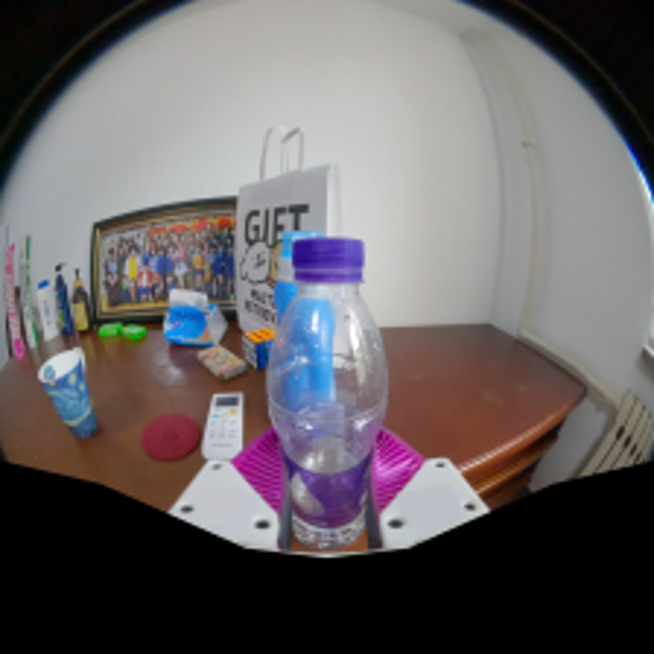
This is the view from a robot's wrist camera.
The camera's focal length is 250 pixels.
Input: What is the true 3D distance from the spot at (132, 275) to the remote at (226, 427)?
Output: About 24.6 in.
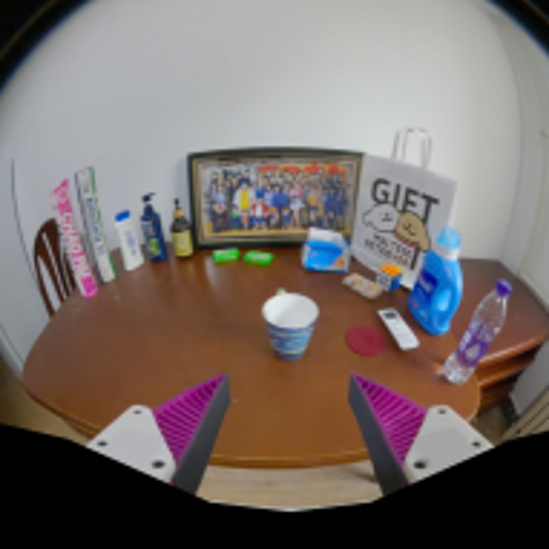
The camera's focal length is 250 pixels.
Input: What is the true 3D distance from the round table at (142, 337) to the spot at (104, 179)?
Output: About 27.7 in.
